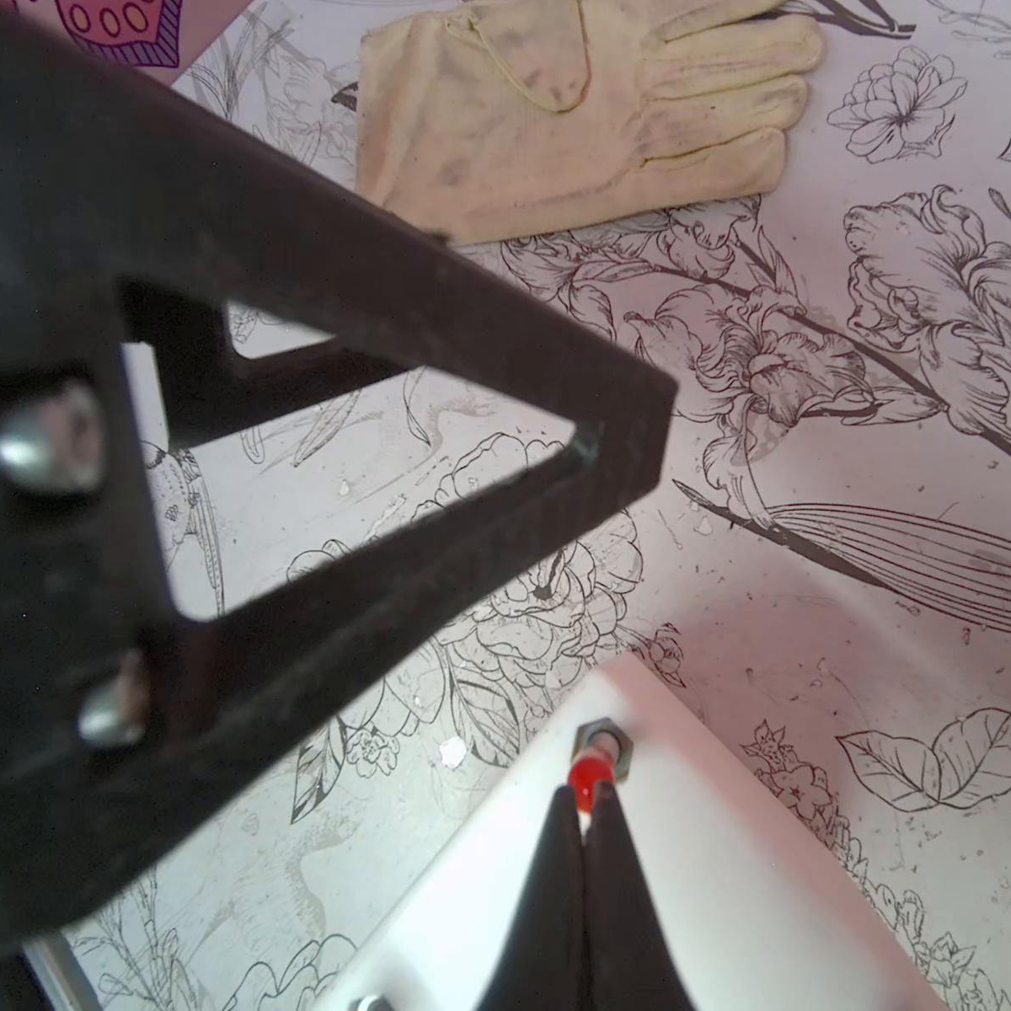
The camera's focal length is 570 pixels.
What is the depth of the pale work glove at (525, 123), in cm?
29.8
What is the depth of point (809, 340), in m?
0.26
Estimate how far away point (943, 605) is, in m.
0.23
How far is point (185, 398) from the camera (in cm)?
12.1
